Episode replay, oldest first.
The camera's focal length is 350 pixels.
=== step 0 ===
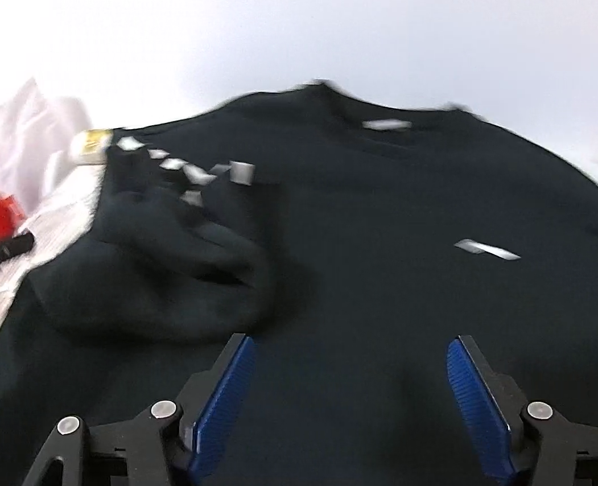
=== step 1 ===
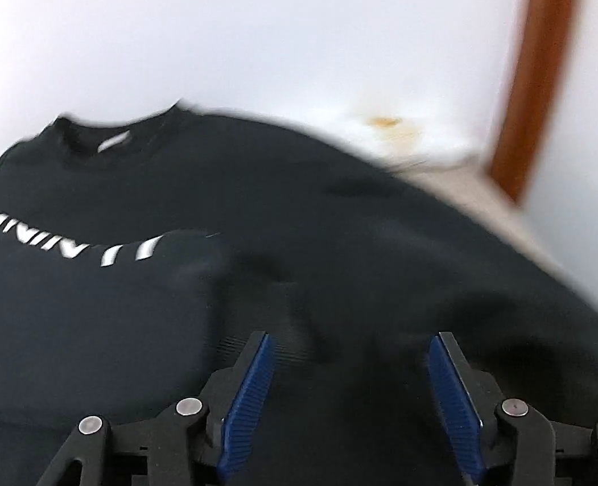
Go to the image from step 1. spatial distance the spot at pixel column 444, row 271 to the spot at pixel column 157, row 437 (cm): 18
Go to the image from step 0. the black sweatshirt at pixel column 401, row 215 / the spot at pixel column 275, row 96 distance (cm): 20
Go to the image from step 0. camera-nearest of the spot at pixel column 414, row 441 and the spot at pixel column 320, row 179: spot at pixel column 414, row 441
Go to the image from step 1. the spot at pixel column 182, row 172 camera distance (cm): 35
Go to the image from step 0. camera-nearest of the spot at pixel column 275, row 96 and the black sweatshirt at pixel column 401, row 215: black sweatshirt at pixel column 401, row 215
